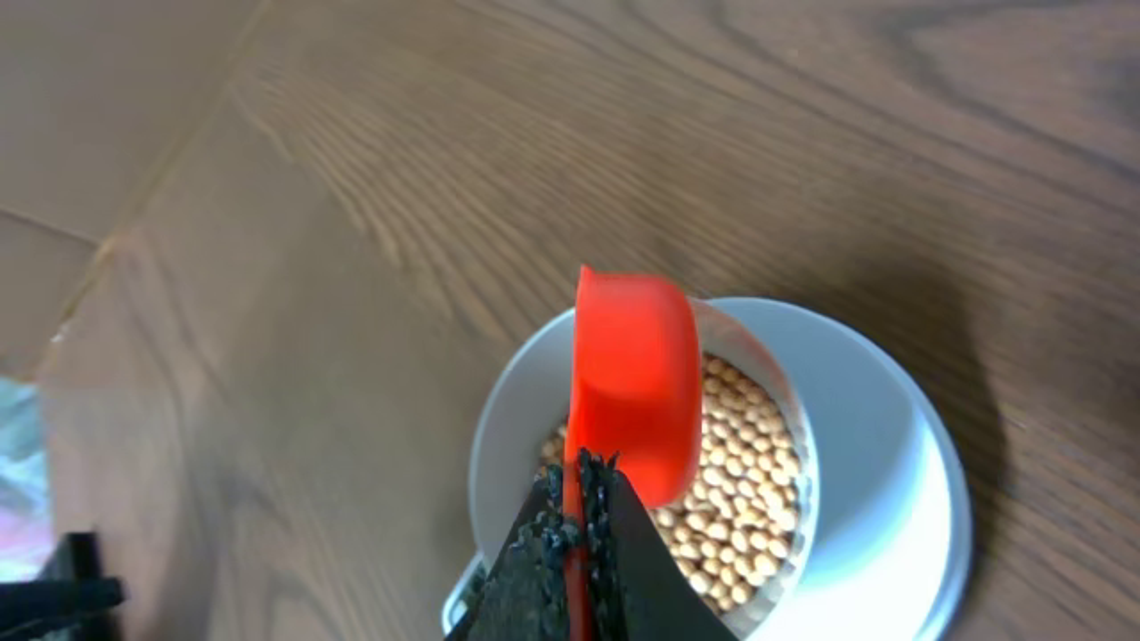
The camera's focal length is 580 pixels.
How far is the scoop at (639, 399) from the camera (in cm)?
12.4
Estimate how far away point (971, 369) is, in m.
0.211
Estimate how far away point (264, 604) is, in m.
0.375
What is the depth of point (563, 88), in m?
0.376
